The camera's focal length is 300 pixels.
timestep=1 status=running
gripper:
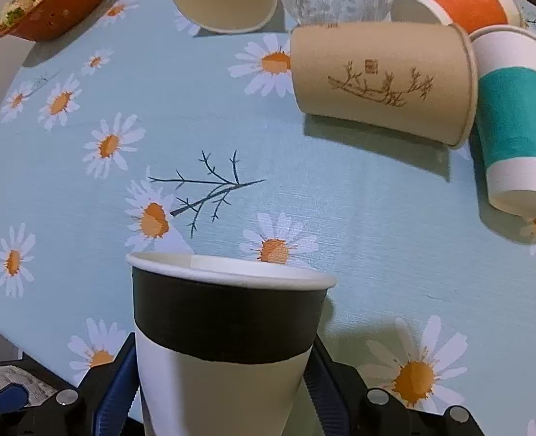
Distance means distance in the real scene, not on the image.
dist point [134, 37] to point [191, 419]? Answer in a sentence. The 3D distance between point [134, 37] and point [191, 419] comes to 30.1 cm.
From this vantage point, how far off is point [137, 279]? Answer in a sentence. The distance from the camera to point [137, 279] comes out to 8.0 cm.
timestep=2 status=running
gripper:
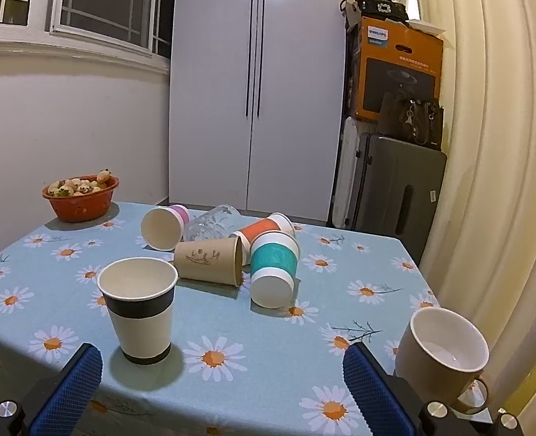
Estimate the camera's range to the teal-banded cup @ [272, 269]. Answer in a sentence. The camera sees the teal-banded cup @ [272, 269] at a depth of 36.5 cm.
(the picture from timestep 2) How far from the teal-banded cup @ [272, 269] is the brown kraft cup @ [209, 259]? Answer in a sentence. The 3D distance between the brown kraft cup @ [209, 259] and the teal-banded cup @ [272, 269] comes to 8.7 cm.
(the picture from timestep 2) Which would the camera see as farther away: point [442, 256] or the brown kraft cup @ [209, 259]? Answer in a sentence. Of point [442, 256] and the brown kraft cup @ [209, 259], the more remote from the camera is point [442, 256].
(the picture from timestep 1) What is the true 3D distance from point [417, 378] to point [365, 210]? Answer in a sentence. The 3D distance between point [417, 378] and point [365, 210] comes to 9.3 cm.
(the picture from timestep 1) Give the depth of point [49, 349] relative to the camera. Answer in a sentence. Point [49, 349] sits 16.2 cm from the camera.
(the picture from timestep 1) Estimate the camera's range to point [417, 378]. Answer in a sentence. Measured from the camera, point [417, 378] is 12.8 cm away.
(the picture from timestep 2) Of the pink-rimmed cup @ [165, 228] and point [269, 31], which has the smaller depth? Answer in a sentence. Of the pink-rimmed cup @ [165, 228] and point [269, 31], the lower depth value goes to the pink-rimmed cup @ [165, 228].
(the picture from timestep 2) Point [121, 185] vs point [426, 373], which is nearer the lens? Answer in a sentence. Between point [121, 185] and point [426, 373], the one that comes first in depth is point [426, 373].
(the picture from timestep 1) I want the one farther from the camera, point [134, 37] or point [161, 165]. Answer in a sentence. For point [134, 37] versus point [161, 165], the deeper object is point [134, 37].
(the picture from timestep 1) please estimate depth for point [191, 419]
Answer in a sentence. Along the camera's viewing axis, point [191, 419] is 7.2 cm out.
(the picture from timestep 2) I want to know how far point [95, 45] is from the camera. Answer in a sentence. Seen from the camera, point [95, 45] lies at a depth of 93.2 cm.
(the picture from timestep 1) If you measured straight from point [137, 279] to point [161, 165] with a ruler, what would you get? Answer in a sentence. The estimated distance from point [161, 165] to point [137, 279] is 11.9 cm.
